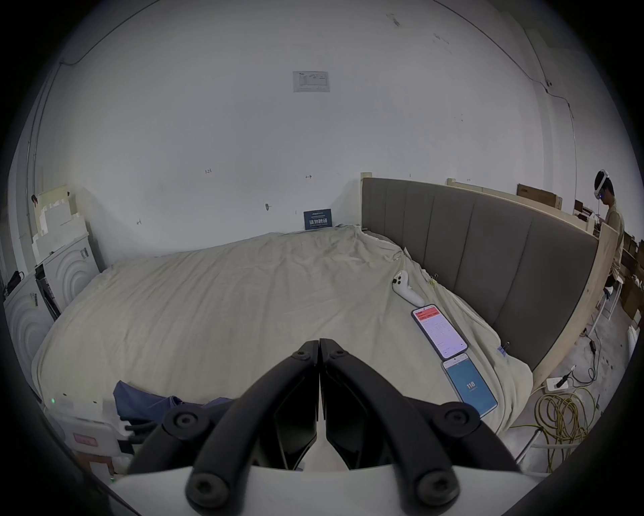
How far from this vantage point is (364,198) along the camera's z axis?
1.06 metres

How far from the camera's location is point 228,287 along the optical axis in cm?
61.6

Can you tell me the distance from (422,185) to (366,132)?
29.30 inches

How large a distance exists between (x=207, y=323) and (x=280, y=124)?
1.08 metres

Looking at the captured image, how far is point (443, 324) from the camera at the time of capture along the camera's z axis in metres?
0.39

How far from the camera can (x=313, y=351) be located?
0.301ft

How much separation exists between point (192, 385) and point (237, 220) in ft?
3.27

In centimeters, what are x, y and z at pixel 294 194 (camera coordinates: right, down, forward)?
(-17.1, -39.2, 112.3)

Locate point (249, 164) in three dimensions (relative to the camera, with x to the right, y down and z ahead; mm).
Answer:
(-432, -556, 989)

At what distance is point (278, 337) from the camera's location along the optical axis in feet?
1.39

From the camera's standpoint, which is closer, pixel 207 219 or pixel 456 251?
pixel 456 251

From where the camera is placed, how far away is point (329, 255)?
780mm

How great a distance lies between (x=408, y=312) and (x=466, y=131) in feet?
5.89

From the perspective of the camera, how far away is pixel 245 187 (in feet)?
3.41

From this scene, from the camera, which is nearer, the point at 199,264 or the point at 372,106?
the point at 199,264

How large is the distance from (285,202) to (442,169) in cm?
126.6

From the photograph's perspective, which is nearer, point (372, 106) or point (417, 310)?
point (417, 310)

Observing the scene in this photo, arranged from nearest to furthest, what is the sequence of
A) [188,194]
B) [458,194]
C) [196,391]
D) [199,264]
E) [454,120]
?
[196,391] < [458,194] < [199,264] < [188,194] < [454,120]

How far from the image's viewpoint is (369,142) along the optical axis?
42.27 inches

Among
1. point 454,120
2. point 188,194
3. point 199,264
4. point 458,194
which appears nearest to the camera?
point 458,194

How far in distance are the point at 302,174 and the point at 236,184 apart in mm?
405

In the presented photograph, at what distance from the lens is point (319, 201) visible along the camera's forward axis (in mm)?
1174

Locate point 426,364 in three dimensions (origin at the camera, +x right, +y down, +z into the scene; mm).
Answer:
(214, 218, 317)
